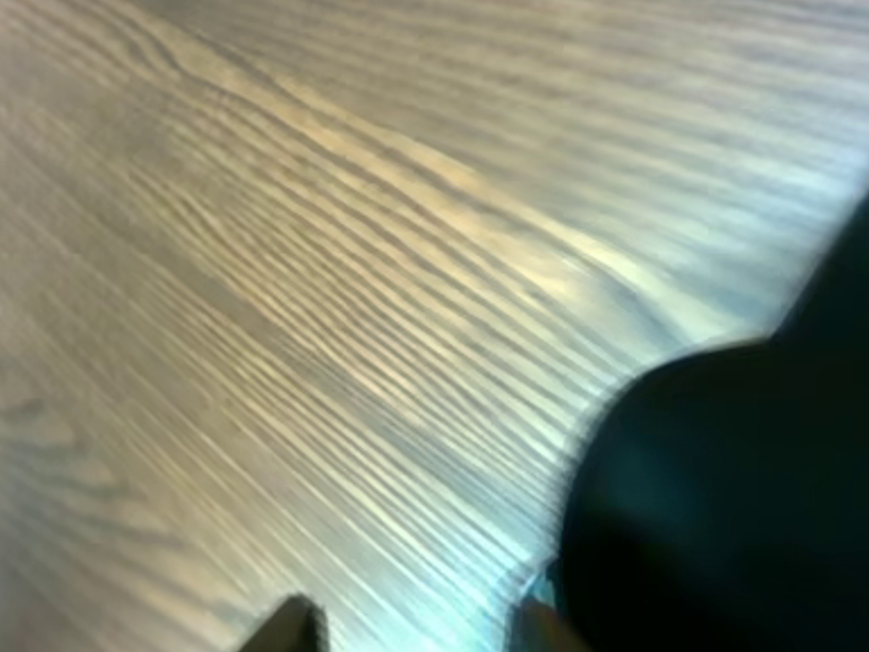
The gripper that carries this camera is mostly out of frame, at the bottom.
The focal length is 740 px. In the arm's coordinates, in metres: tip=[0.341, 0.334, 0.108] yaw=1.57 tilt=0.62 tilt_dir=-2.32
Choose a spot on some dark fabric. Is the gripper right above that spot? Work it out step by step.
Dark fabric: at (818, 632)
Where the gripper would land: (607, 497)
Error right in the picture ≈ 0.048 m
Error up in the picture ≈ -0.025 m
Picture right, in the arm's axes = (cos(yaw), sin(yaw)) = (cos(1.57), sin(1.57)) = (0.001, 1.000)
Picture up, in the arm's axes = (-sin(yaw), cos(yaw)) = (-1.000, 0.001)
Move = error right × picture right + error up × picture up = 0.048 × (0.001, 1.000) + (-0.025) × (-1.000, 0.001) = (0.025, 0.048) m
Goal = tip + move = (0.341, 0.334) + (0.025, 0.048) = (0.366, 0.382) m
Distance to move = √(0.025² + 0.048²) = 0.054 m
Lined up (within 0.02 m)? 0.054 ≥ 0.02, so no
